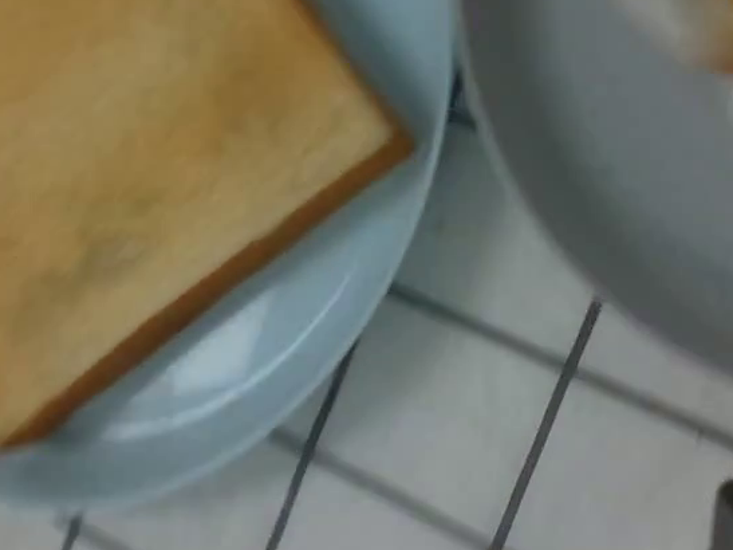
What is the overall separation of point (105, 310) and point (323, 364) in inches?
2.21

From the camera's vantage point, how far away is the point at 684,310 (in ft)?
0.804

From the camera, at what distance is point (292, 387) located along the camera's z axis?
27.1 cm

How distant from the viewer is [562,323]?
10.50 inches

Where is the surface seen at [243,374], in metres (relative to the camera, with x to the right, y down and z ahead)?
(-0.029, 0.024, 0.288)

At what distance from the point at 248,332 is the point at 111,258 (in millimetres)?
36

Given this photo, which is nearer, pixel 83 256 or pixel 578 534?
pixel 578 534

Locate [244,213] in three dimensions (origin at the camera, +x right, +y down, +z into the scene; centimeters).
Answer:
(-2.8, -1.4, 27.6)

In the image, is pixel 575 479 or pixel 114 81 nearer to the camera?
pixel 575 479

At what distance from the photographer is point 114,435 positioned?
0.972ft

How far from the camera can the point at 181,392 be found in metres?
0.293

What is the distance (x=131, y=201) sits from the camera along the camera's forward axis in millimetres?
287

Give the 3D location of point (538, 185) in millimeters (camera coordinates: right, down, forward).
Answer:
(36, -19, 258)

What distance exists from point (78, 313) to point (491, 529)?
0.108m

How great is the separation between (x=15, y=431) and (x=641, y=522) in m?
0.145

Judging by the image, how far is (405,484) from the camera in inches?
10.78

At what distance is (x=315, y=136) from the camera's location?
27.3 cm

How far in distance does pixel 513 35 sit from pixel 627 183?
42mm

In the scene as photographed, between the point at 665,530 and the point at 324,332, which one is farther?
the point at 324,332

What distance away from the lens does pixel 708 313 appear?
246 millimetres
